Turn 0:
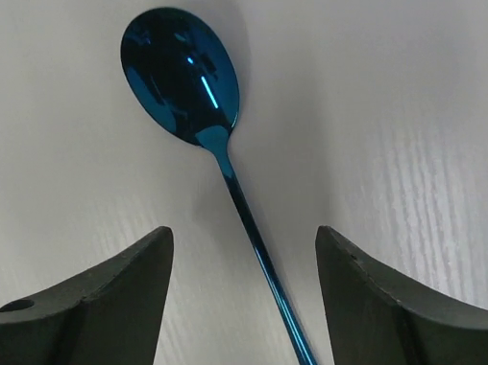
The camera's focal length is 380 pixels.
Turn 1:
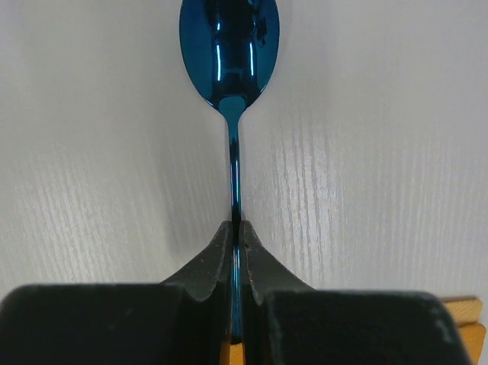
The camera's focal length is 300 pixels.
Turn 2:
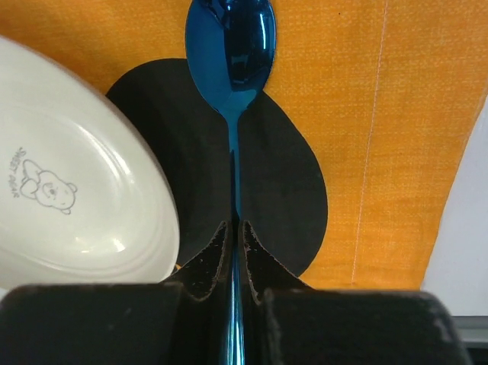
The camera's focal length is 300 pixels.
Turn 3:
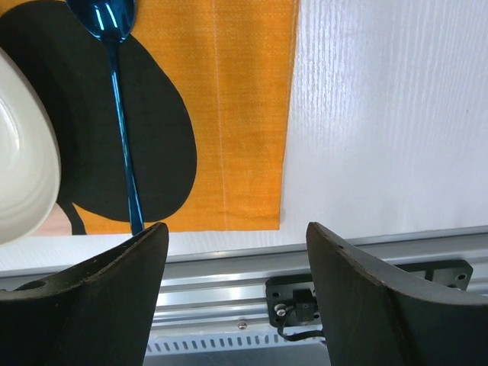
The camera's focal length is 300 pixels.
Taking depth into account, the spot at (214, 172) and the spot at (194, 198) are 3 centimetres apart.
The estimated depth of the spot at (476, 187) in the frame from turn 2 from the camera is 16 centimetres.
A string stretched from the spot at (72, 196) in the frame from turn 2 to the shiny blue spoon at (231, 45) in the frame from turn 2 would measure 15 centimetres.
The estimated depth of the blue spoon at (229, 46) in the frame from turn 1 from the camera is 12 centimetres.
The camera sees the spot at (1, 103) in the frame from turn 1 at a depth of 13 centimetres.
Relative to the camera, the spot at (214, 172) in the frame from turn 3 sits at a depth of 23 centimetres.
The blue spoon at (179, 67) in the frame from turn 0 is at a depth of 14 centimetres.
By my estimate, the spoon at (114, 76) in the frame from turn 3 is 19 centimetres from the camera.
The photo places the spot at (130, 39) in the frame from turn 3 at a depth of 18 centimetres.
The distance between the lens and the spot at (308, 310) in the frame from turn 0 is 16 centimetres.
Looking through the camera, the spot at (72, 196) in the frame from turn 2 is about 20 centimetres away.
